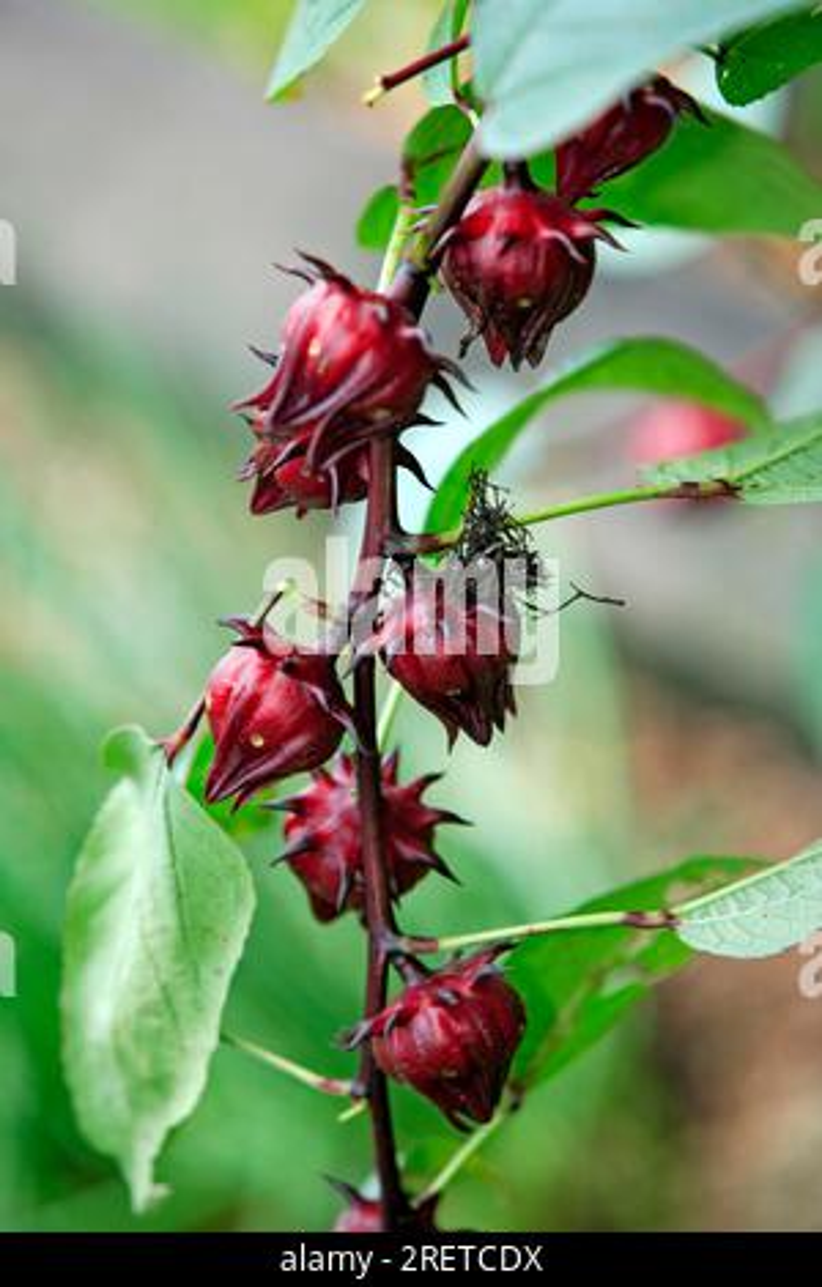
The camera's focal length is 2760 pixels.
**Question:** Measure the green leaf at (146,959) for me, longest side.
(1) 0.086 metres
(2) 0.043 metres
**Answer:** 1

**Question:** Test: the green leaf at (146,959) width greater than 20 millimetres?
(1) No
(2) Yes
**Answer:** 2

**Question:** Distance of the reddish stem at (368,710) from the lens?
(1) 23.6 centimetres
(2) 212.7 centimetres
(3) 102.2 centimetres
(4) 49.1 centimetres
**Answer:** 4

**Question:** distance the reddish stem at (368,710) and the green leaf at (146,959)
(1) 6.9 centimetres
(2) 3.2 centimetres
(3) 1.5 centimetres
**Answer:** 1

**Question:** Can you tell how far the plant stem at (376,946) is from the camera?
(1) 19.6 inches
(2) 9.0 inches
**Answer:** 1

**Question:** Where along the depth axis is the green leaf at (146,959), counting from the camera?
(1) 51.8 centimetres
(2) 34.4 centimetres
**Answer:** 1

